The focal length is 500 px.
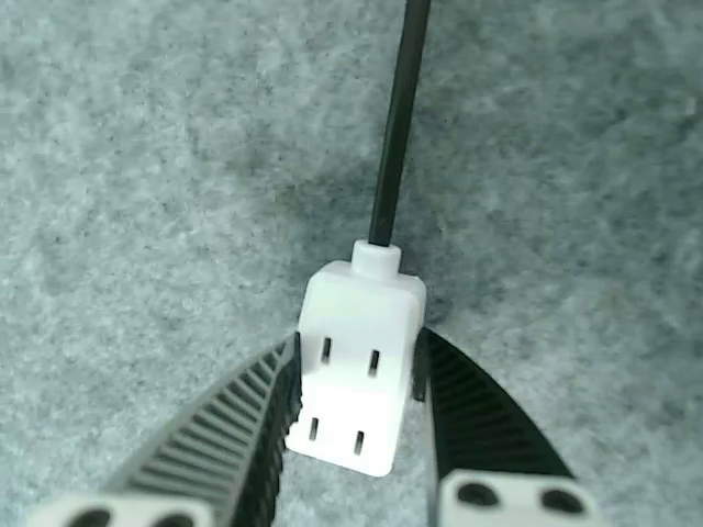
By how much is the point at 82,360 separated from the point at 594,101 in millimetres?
181

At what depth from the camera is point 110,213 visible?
0.524 feet

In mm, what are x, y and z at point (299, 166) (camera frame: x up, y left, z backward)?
(29, 13, -149)

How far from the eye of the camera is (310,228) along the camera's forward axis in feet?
0.505

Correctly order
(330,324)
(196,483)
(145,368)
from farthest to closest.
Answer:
(145,368) → (330,324) → (196,483)

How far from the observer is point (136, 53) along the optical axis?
0.475ft

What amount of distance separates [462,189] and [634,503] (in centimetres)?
11.8

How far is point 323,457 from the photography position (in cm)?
13.0

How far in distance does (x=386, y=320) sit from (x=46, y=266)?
0.120 meters

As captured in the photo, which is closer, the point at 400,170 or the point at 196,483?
the point at 196,483

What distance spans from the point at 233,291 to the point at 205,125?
0.052 meters

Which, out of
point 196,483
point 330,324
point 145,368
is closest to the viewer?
point 196,483

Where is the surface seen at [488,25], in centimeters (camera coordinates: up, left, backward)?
(6.1, -3.7, -12.8)

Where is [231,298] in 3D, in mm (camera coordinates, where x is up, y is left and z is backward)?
(-12, 36, -163)

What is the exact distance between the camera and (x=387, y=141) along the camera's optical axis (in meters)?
0.131

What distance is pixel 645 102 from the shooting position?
0.129m

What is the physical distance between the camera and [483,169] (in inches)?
5.44

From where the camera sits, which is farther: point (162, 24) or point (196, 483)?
point (162, 24)

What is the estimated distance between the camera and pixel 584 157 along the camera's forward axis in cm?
13.4

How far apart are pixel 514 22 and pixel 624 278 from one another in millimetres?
76

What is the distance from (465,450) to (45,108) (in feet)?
0.499

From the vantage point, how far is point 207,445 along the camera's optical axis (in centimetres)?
8.9

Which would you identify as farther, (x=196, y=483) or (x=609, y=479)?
(x=609, y=479)
